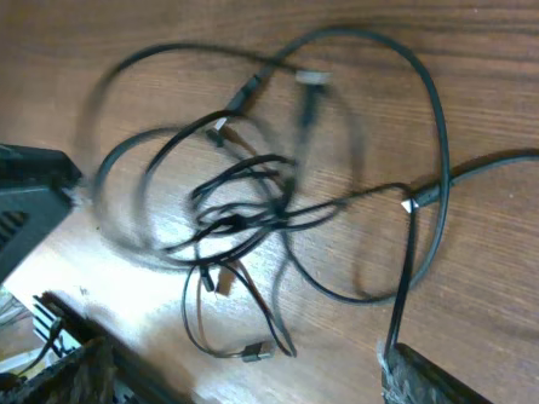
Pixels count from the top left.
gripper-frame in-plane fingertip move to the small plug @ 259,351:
Right by 0.2 inches and down by 6.3 inches.
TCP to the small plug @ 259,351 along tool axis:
6.8 inches.
